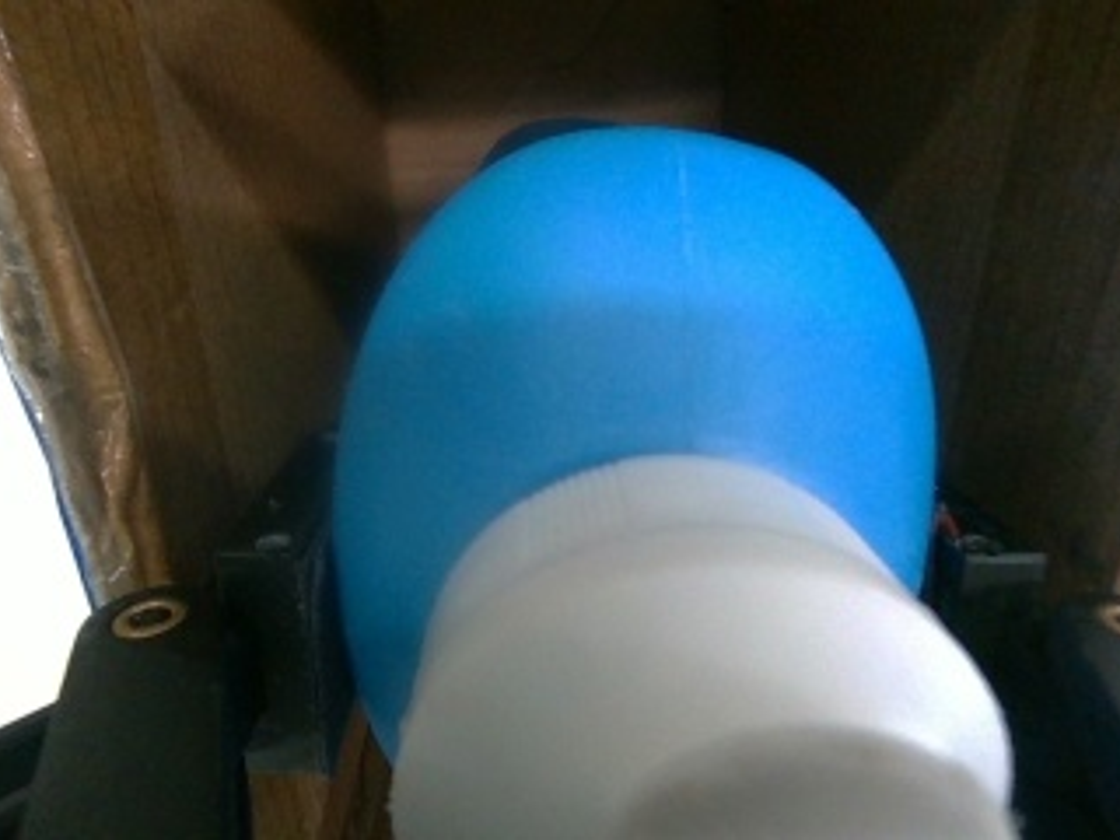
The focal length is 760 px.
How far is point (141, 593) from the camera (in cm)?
6.9
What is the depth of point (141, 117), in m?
0.07
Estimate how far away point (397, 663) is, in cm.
7.3
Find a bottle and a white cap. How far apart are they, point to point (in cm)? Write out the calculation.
Bottle: pixel (642, 435), depth: about 6.8 cm
White cap: pixel (691, 677), depth: about 4.5 cm
Difference in the image plane: about 1.4 cm
Depth difference = 6.8 - 4.5 = 2.3 cm
Total distance = sqrt(difference in the image plane^2 + depth difference^2) = sqrt(1.4^2 + 2.3^2) = 2.7 cm
